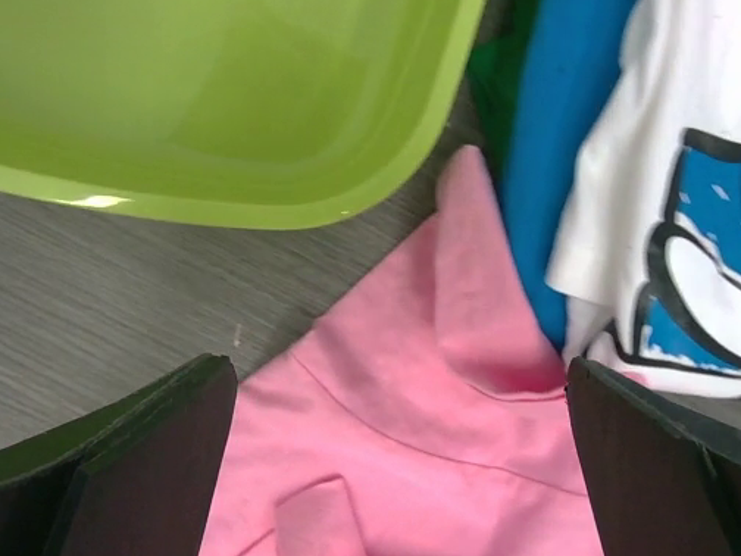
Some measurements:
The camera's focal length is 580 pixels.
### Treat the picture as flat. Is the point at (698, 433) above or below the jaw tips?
below

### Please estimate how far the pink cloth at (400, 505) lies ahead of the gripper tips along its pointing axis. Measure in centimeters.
2.7

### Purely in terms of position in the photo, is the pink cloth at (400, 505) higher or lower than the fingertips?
lower

